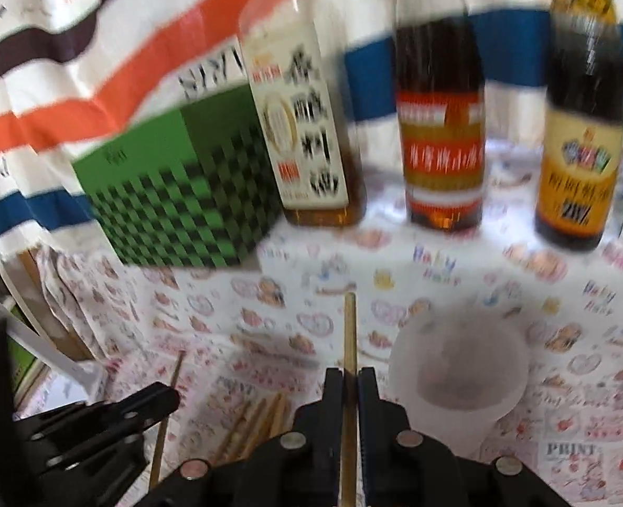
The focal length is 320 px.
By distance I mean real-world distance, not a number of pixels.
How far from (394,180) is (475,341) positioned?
15.5cm

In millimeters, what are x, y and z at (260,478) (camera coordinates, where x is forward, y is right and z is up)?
(58, -13, -49)

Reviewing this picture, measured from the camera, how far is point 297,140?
0.745 ft

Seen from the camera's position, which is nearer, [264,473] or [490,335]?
[264,473]

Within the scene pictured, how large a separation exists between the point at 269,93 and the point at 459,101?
0.13 m

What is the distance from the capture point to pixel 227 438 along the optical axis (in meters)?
0.27

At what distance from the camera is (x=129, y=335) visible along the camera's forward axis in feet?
1.64

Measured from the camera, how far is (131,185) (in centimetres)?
23.5

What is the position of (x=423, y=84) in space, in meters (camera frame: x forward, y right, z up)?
(0.175, 0.067, 0.109)

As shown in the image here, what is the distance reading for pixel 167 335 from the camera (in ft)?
1.38

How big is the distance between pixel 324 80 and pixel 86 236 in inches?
15.66

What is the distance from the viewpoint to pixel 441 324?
236 millimetres

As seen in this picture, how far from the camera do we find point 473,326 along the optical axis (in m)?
0.23

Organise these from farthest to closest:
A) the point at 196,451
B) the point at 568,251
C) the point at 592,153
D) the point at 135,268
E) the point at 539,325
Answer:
the point at 135,268 > the point at 196,451 > the point at 539,325 > the point at 568,251 > the point at 592,153

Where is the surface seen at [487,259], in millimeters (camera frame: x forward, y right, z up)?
(197, 120, -1)

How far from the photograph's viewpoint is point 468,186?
0.663 feet

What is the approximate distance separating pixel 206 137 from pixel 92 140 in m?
0.23

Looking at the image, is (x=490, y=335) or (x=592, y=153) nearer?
(x=592, y=153)

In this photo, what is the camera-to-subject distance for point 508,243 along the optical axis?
0.20 metres

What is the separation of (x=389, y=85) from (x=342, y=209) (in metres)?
0.10

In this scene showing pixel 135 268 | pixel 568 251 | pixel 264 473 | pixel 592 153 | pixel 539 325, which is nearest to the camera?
pixel 264 473

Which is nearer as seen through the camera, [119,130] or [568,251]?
[568,251]

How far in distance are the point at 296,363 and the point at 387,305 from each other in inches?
5.67
